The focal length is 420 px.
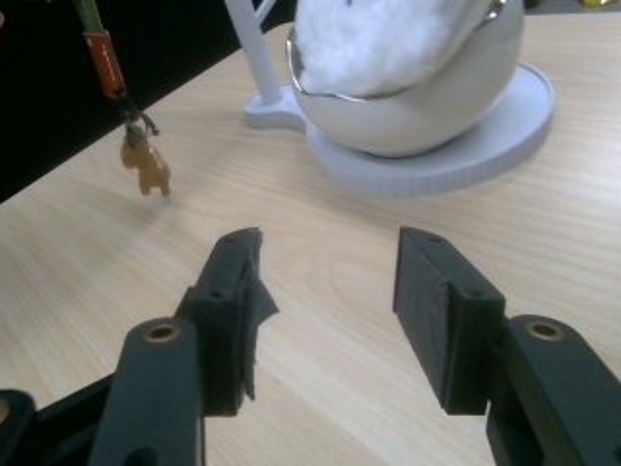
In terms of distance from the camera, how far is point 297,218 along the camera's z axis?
0.277 metres

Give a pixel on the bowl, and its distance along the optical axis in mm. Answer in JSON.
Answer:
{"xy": [422, 107], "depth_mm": 219}

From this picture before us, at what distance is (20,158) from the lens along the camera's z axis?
1.590 ft

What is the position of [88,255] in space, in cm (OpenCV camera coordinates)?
(-16.9, 1.7, 31.1)

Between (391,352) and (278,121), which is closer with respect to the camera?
(391,352)

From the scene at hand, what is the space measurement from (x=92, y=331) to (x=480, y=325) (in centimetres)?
24.6

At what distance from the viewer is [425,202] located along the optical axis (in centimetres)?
25.6

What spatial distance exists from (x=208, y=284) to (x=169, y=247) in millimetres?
229

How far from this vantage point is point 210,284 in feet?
0.250

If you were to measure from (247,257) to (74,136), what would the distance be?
0.534 metres

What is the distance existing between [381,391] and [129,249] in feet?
0.693

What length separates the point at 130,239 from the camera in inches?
12.25

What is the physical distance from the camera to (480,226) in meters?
0.231

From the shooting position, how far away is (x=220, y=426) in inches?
7.35

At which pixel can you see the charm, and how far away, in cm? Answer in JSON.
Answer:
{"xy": [148, 167], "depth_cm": 30.1}

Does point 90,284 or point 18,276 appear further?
point 18,276

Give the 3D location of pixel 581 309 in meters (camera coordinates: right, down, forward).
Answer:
(0.114, 0.032, 0.183)

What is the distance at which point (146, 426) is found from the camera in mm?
49

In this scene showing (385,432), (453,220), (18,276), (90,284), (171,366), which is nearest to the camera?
(171,366)
